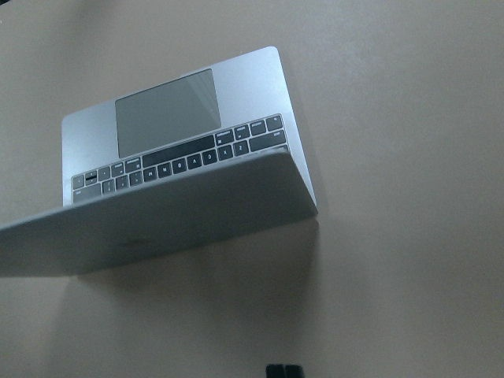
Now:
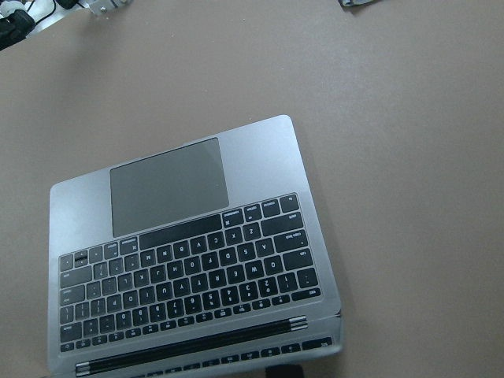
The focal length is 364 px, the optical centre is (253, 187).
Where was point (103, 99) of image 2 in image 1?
[107, 40]
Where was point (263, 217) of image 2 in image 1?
[251, 136]
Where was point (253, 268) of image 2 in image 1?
hidden
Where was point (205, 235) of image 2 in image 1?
[200, 153]
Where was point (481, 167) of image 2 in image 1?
[444, 85]
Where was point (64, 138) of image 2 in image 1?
[73, 77]
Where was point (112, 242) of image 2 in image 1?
[118, 163]
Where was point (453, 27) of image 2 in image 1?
out of view
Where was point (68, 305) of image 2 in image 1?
hidden
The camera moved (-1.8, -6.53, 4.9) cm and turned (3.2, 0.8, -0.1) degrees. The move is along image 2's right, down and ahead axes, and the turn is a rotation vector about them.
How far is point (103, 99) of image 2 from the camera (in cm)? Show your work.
Same point in image 1: (107, 40)
Lens distortion: small
With the camera's turn undone = (107, 40) rotated by (-3.2, -0.8, 0.1) degrees = (104, 62)
Parallax in y = 62 - 99 = -37 px
Pixels from centre = 62 - 187 = -125 px
Depth = (focal length * move down - pixels from centre * move ahead) / parallax = (364 * (-6.53) - (-125) * 4.9) / (-37) = (-2376.92 - (-612.5)) / (-37) = -1764.42 / (-37) = 47.7 cm
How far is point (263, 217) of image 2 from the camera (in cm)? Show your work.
Same point in image 1: (251, 136)
Lens distortion: small
With the camera's turn undone = (251, 136) rotated by (-3.2, -0.8, 0.1) degrees = (246, 157)
Parallax in y = 157 - 217 = -60 px
Pixels from centre = 157 - 187 = -30 px
Depth = (focal length * move down - pixels from centre * move ahead) / parallax = (364 * (-6.53) - (-30) * 4.9) / (-60) = (-2376.92 - (-147)) / (-60) = -2229.92 / (-60) = 37.2 cm
